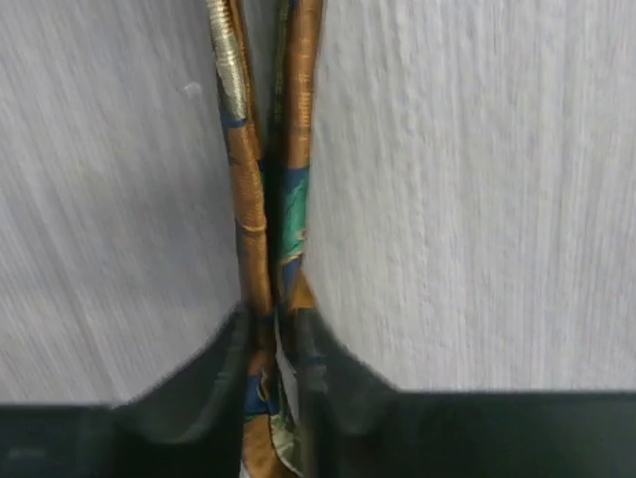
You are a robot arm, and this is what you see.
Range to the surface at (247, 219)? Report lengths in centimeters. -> 13.7
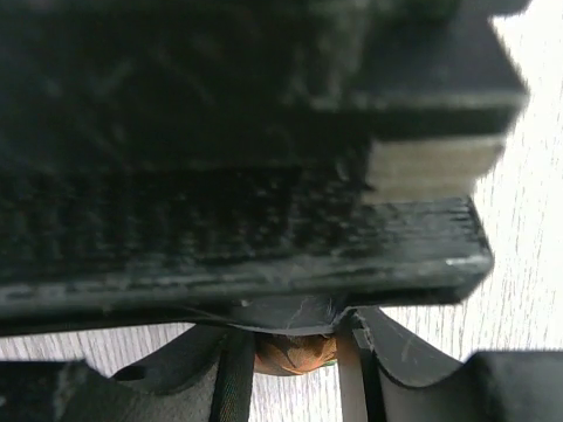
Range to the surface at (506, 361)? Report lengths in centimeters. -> 3.4
